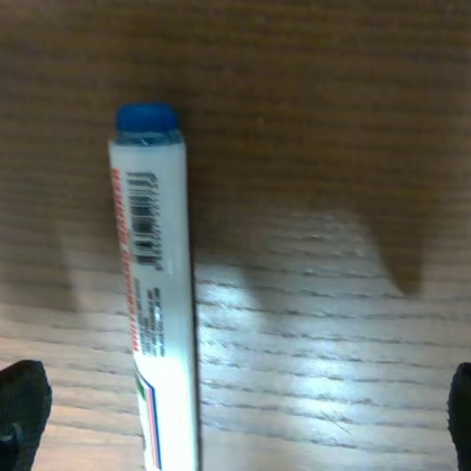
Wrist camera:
Is the marker at x=148, y=151 positioned less than 10 centimeters from the arm's fingertips? (Y/N)
Answer: Y
What lateral and vertical jog brings the TCP onto the line toward the blue cap at x=141, y=117? (in centimetres) Roughly is fine. Leave out the unit. Count right and down as positive.
Answer: (-2, -6)
